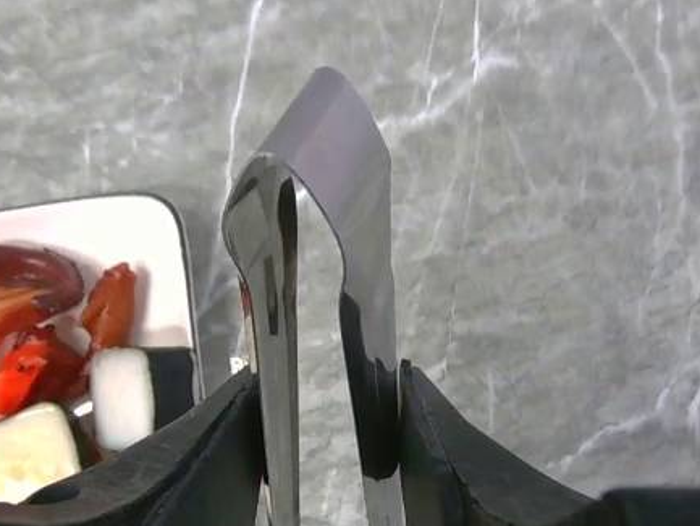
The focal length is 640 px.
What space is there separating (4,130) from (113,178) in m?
0.07

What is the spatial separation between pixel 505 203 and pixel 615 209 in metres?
0.05

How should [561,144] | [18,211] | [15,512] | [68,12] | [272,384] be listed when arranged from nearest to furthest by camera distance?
1. [15,512]
2. [272,384]
3. [18,211]
4. [561,144]
5. [68,12]

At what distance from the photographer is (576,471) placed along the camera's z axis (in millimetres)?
287

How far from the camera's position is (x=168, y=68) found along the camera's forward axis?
0.34 m

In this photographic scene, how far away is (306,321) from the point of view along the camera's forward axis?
1.003 ft

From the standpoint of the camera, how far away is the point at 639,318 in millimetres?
301

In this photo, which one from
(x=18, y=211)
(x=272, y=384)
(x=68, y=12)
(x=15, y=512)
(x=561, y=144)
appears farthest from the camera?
(x=68, y=12)

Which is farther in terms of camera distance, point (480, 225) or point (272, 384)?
point (480, 225)

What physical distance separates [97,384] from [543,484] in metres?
0.23

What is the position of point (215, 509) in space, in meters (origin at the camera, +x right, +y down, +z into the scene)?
(-0.021, 0.038, 0.097)

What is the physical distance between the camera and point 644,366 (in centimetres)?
29.6

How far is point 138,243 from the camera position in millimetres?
298

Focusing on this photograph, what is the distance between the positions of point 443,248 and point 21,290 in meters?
0.19

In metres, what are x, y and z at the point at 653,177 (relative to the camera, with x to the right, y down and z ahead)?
(0.150, -0.042, 0.315)

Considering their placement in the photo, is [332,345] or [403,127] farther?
[403,127]

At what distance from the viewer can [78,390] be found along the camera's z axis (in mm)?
274

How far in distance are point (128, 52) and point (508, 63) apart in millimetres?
198

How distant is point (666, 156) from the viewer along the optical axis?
0.32m

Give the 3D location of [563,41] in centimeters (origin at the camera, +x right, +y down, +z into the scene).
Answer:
(11.0, -11.4, 33.2)

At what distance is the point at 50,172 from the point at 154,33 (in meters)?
0.09

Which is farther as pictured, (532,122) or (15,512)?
(532,122)

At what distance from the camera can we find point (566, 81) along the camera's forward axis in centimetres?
32.7
